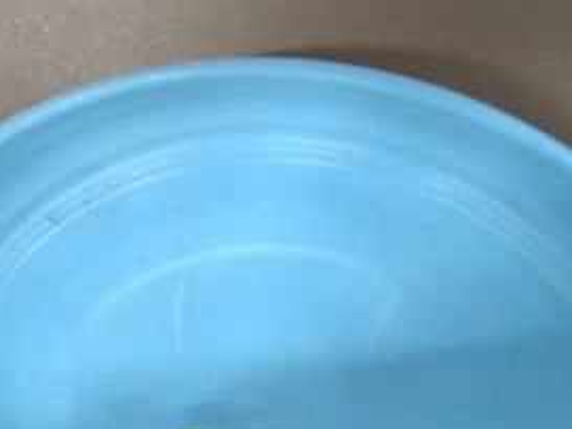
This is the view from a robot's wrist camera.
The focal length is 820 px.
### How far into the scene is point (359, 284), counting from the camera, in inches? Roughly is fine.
Approximately 7 inches

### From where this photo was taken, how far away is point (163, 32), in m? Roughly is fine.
Approximately 0.17 meters

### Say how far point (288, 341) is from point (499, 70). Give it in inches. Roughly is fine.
Approximately 3 inches

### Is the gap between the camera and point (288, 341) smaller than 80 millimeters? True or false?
False

